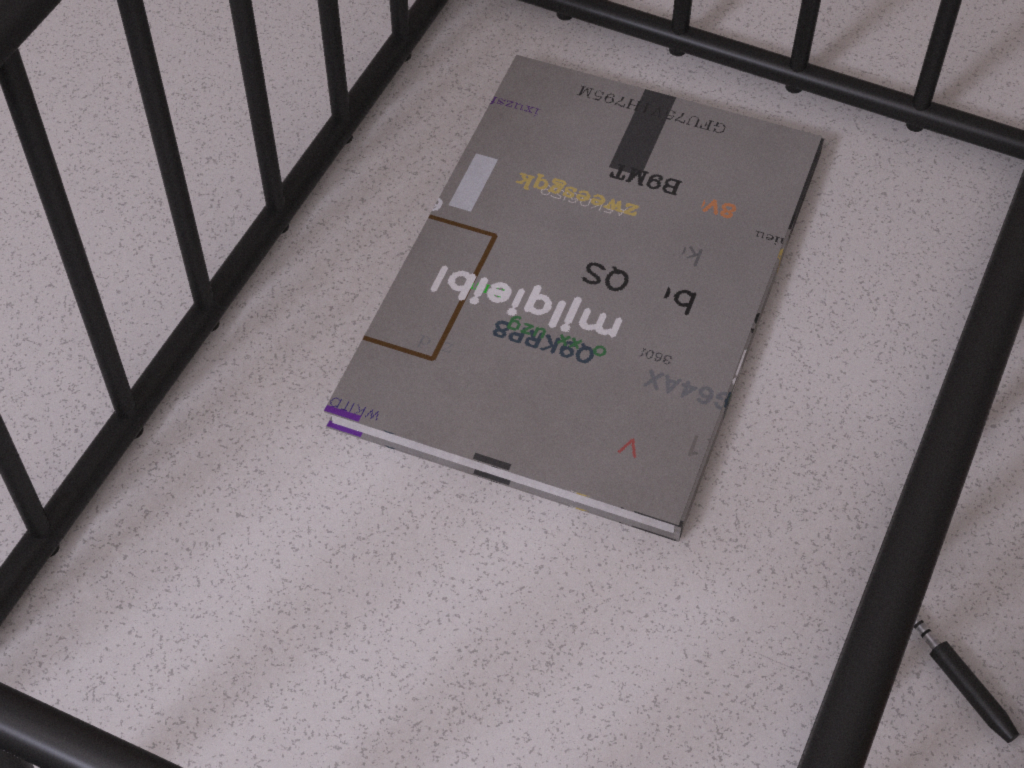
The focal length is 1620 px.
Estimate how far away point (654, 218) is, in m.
0.590
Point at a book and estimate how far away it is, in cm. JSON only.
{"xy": [583, 295], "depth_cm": 57.0}
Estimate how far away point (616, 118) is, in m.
0.620
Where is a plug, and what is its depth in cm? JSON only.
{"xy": [968, 684], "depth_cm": 48.8}
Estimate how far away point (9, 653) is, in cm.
50.0
